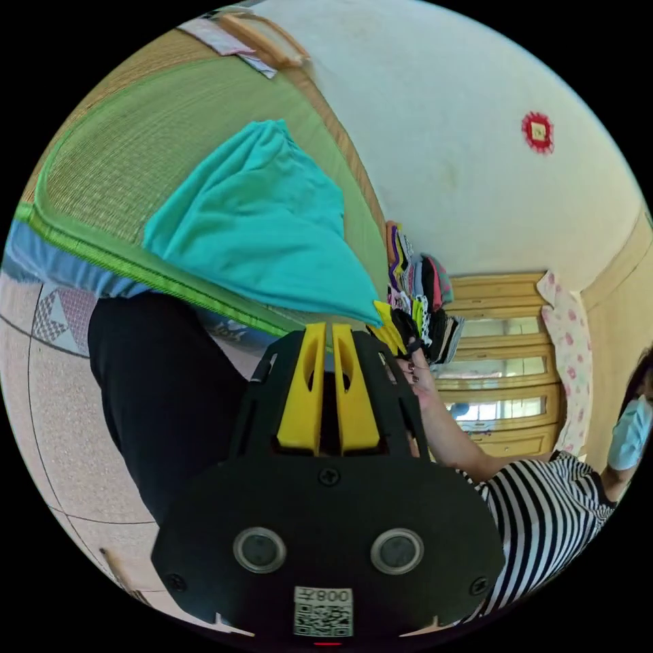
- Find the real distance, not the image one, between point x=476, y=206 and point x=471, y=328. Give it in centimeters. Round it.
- 159 centimeters
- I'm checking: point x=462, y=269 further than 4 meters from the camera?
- no
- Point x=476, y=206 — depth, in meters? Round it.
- 1.31 meters
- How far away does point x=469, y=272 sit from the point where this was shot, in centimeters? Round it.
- 229 centimeters
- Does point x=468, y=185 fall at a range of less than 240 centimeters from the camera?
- yes
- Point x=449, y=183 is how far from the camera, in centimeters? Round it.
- 120 centimeters
